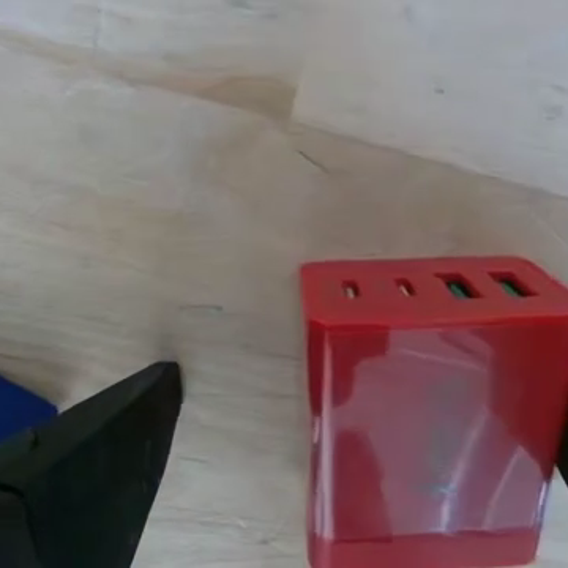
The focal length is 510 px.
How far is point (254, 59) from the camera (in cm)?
7.9
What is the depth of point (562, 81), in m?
0.084
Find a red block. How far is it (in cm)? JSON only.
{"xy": [445, 333], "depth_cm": 7.1}
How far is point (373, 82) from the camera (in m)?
0.082
